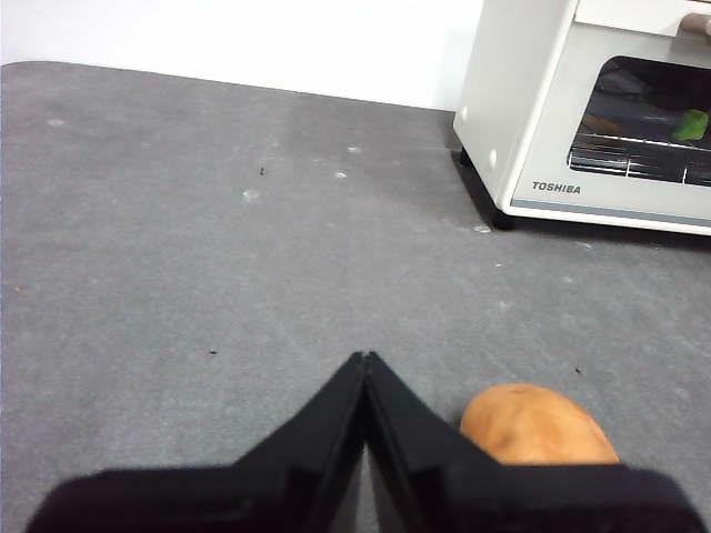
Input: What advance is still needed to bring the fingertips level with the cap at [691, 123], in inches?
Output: 11.7 in
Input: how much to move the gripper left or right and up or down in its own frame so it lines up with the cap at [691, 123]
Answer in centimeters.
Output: 24.9 cm right, 3.8 cm up
